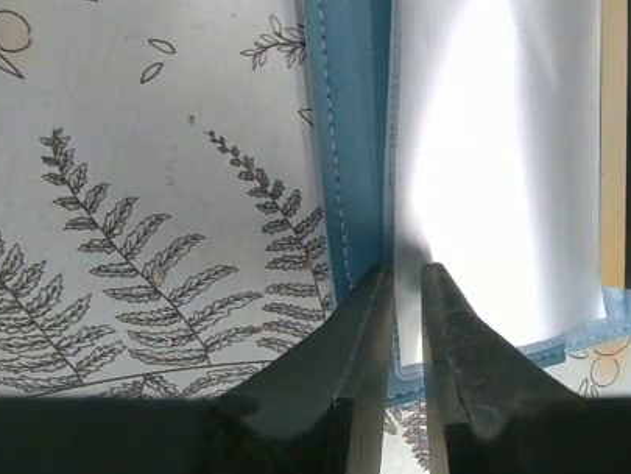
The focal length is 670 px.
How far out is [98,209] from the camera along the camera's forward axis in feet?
0.45

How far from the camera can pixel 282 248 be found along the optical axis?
147 millimetres

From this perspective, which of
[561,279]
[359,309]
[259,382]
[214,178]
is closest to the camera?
[259,382]

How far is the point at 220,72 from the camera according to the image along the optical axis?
5.33 inches

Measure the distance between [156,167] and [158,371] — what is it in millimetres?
43

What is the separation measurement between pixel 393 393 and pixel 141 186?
7.4 centimetres

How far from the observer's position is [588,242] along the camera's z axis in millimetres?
160

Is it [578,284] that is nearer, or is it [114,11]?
[114,11]

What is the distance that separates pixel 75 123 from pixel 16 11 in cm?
2.2

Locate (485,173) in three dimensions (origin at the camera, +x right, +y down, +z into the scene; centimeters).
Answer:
(3.9, -1.4, 14.9)

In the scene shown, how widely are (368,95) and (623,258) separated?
7.5 cm

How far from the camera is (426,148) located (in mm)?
145

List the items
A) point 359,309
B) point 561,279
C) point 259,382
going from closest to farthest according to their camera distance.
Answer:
point 259,382 → point 359,309 → point 561,279

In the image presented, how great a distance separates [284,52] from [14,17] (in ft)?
0.16

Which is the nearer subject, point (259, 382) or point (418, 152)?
point (259, 382)

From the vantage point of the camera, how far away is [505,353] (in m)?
0.09

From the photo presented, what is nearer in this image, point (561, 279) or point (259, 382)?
point (259, 382)

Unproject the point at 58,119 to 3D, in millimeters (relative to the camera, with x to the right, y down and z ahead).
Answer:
(-47, -22, 131)

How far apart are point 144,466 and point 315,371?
0.06m

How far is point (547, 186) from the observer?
153 millimetres

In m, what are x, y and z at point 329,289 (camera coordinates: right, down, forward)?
(0.004, 0.011, 0.152)

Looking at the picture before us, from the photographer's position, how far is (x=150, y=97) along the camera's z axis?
0.13 m

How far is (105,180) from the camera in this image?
136 millimetres
